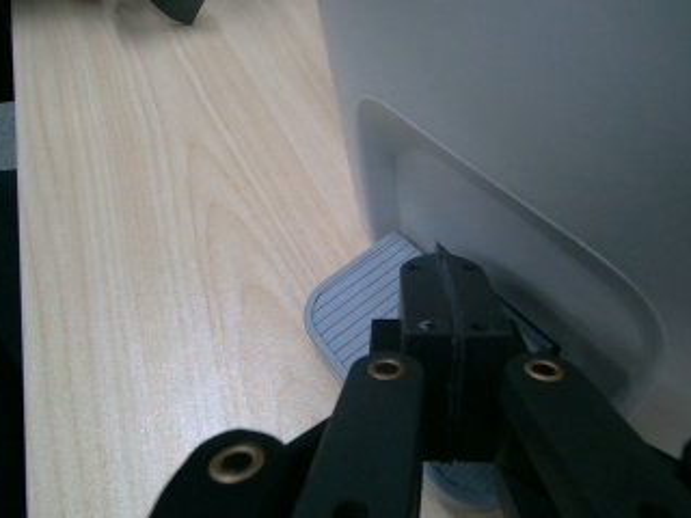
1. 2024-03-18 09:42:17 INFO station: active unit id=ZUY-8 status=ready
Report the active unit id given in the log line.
ZUY-8
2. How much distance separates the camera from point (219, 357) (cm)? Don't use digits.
Fifteen centimetres.
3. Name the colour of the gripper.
Black.
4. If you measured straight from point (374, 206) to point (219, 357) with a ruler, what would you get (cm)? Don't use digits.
Seven centimetres.
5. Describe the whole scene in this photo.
A black gripper with brass-coloured rings reaches down toward a ribbed grey piece at the base of a large smooth grey object. The object has a recessed panel and stands on a light surface with a wood-grain pattern. A small part of something dark is visible at the top edge.
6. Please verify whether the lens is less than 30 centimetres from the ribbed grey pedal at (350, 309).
Yes.
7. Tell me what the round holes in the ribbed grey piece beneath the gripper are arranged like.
It shows parallel grooves, not round holes.
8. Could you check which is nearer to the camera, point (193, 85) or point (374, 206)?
Point (374, 206).
